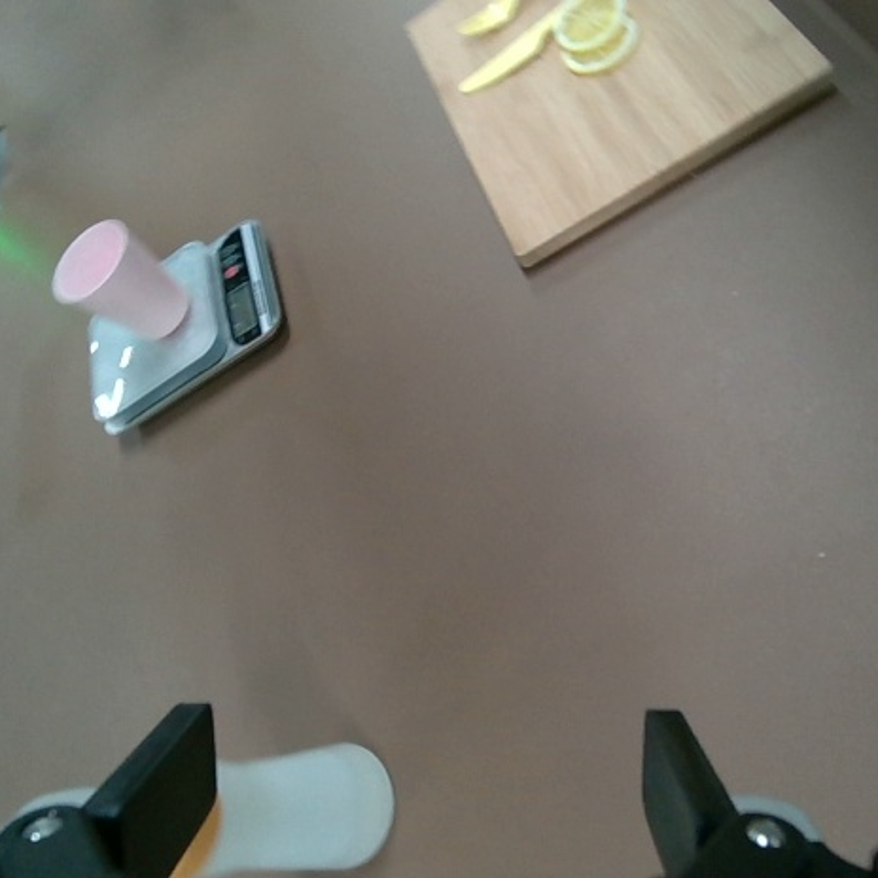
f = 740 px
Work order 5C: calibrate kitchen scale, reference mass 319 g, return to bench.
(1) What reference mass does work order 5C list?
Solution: Work order 5C lists a reference mass of 319 g.
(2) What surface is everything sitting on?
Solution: A plain brown surface
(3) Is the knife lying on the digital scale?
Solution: No, the knife is on the wooden cutting board.
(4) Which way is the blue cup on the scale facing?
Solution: The cup on the scale is pink, not blue, and its open end faces up and to the left in the image.
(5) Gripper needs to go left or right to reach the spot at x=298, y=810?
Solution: left
